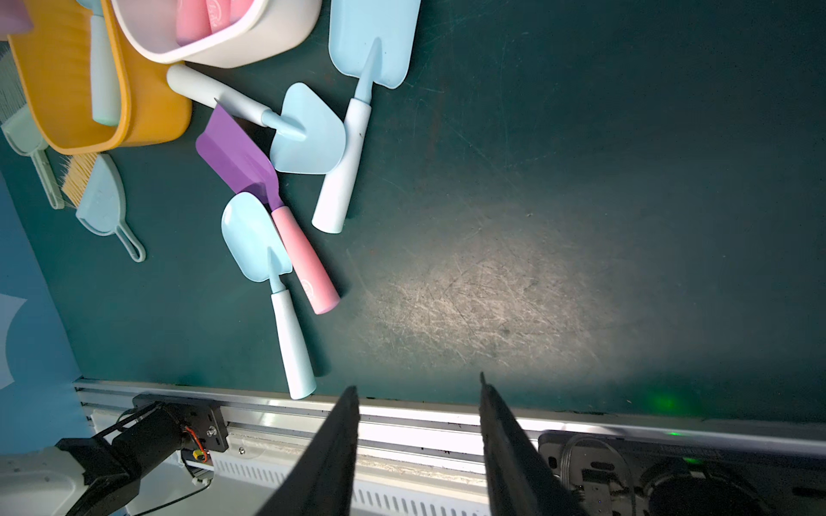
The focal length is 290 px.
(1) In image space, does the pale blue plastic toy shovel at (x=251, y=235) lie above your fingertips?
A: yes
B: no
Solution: A
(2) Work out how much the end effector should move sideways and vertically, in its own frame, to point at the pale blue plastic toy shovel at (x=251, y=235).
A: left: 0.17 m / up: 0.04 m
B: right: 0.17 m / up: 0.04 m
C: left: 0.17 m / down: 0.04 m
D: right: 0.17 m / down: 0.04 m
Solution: C
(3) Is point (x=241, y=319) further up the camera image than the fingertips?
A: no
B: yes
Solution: B
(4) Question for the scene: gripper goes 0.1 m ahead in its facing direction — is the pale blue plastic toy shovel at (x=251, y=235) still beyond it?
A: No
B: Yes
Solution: B
